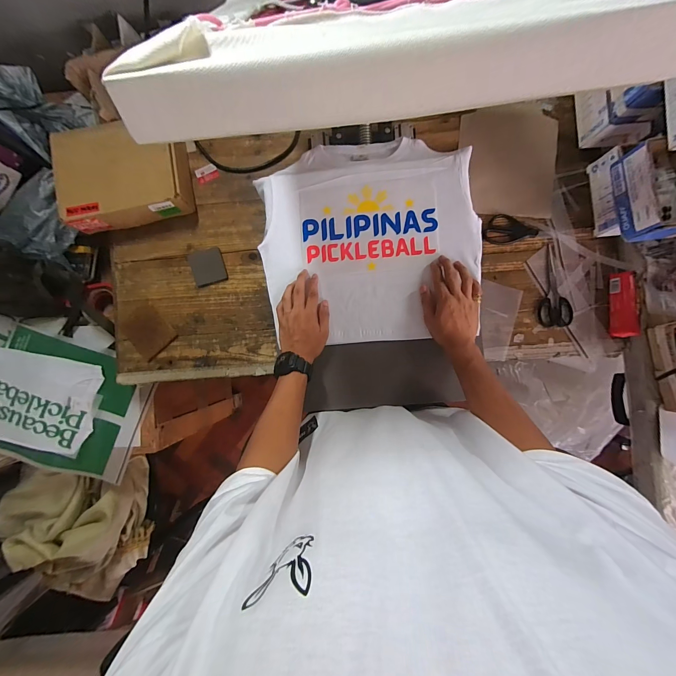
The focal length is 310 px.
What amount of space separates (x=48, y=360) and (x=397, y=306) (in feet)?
2.86

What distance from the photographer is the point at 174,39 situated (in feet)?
0.71

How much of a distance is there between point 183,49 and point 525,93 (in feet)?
0.81

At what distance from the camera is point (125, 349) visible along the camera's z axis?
29.27 inches

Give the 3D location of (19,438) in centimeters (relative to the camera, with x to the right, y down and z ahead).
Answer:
(-78.9, 25.0, 77.4)

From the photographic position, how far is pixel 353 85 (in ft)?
0.70

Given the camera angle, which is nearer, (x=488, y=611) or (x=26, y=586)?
(x=488, y=611)

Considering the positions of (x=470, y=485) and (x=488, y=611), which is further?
(x=470, y=485)

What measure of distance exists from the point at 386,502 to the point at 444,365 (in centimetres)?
34.0

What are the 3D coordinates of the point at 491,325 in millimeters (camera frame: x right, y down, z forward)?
(343, -27, 698)

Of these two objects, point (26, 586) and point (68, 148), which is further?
point (26, 586)

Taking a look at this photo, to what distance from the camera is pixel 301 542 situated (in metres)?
0.24

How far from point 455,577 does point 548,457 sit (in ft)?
0.81

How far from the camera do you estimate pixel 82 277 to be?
0.77 metres

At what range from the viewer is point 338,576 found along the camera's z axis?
0.20 m

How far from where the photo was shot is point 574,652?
0.15 m

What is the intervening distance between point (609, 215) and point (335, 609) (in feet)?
2.63

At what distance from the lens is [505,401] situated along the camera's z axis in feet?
1.46

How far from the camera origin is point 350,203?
0.59 m

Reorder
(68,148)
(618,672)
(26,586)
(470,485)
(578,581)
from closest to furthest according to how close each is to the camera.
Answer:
(618,672) < (578,581) < (470,485) < (68,148) < (26,586)

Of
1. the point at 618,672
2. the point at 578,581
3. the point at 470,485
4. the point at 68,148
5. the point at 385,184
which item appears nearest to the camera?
the point at 618,672

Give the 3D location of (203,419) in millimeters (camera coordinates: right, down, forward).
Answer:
(-467, 283, 1085)

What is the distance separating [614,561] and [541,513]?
0.06 meters
